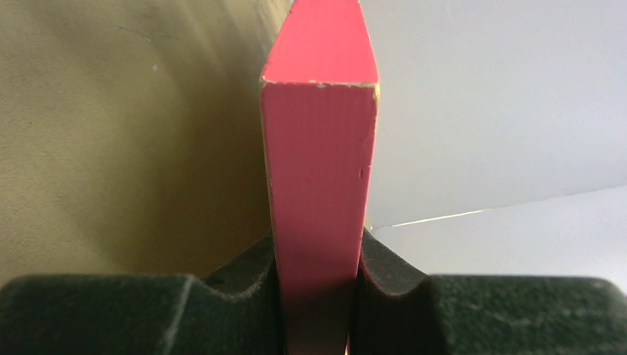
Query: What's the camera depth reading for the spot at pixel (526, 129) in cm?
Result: 74 cm.
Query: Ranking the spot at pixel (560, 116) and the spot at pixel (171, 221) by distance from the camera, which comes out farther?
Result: The spot at pixel (560, 116).
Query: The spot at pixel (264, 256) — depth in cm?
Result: 9 cm.
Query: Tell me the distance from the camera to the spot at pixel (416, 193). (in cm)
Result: 89 cm.
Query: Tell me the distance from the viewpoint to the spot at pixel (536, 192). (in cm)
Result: 83 cm.
